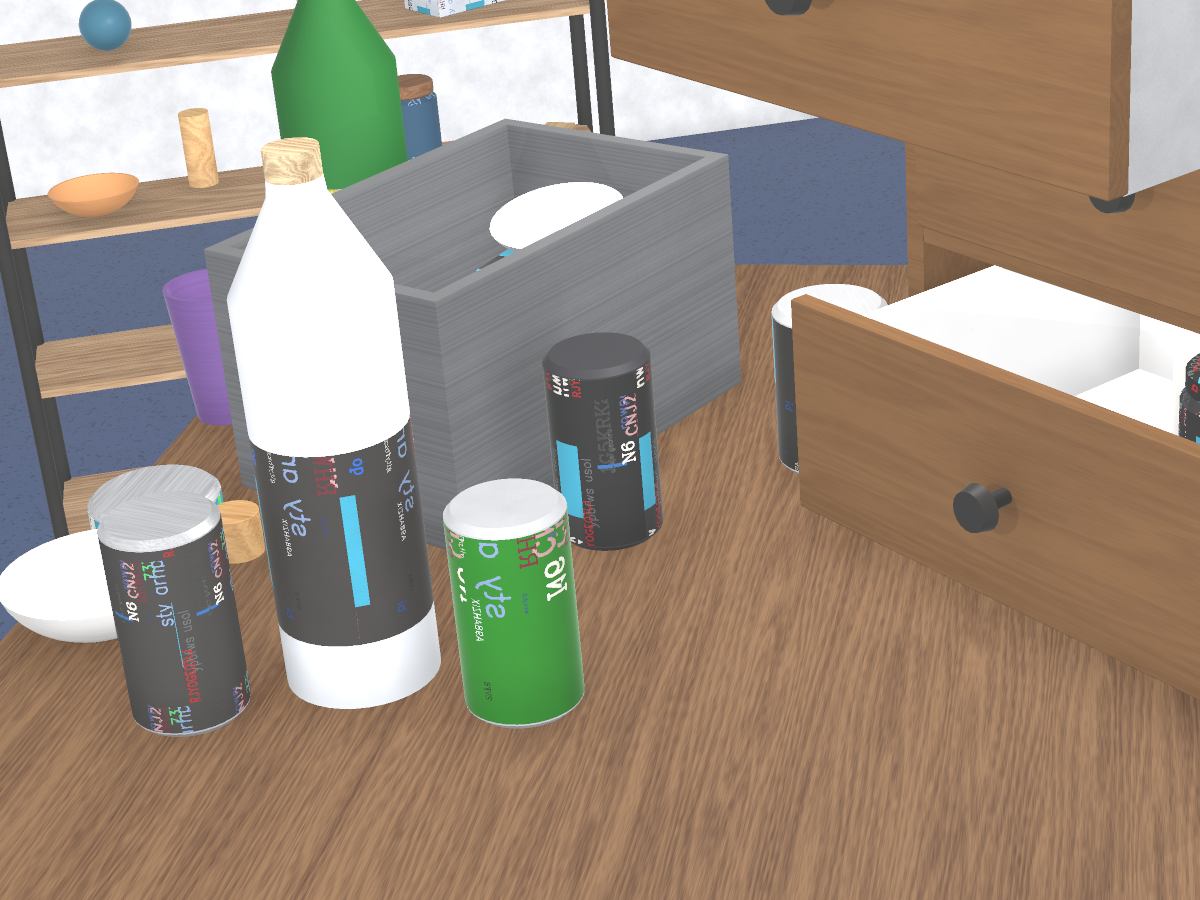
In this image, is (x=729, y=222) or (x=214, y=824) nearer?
(x=214, y=824)

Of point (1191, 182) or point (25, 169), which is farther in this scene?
point (25, 169)

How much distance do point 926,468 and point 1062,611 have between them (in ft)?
0.38

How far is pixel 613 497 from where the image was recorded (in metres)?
1.39

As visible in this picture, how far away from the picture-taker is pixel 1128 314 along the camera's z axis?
60.02 inches

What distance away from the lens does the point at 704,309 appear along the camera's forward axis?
5.145ft

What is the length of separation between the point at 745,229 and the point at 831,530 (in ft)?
8.48

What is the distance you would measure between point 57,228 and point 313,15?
104.7cm

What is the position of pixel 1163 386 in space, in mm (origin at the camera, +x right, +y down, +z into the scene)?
(376, -42, 1520)

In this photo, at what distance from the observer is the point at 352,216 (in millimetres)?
1547

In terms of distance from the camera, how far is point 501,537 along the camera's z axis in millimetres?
1176

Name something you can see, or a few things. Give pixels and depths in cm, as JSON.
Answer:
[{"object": "can", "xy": [175, 612], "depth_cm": 121.3}, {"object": "bottle", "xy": [332, 444], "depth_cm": 119.4}]

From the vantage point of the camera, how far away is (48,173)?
4.26m

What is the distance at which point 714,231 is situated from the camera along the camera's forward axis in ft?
5.11

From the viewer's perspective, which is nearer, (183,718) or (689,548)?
(183,718)

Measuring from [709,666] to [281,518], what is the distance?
252 mm

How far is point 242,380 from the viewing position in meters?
1.20

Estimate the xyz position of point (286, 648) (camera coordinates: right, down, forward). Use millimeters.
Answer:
(-175, 111, 1271)
